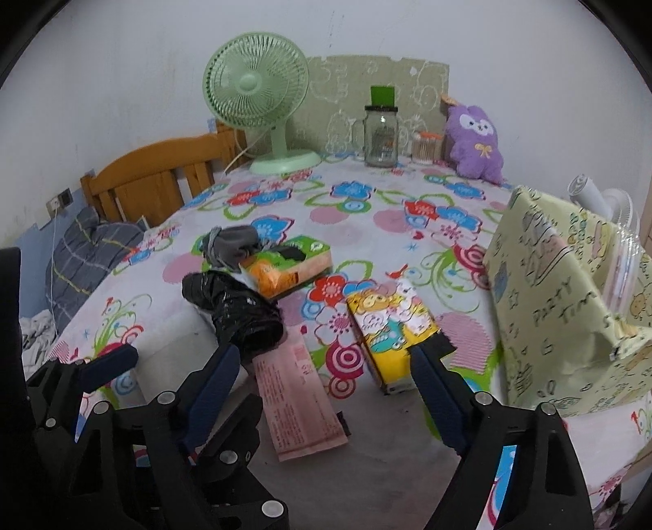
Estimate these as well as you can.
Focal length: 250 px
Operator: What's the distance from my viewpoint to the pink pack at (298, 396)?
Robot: 5.2 in.
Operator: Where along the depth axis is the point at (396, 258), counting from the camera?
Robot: 9.8 in.
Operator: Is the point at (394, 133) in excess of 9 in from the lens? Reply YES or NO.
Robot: YES.
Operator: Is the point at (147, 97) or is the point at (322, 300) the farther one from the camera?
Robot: The point at (147, 97).
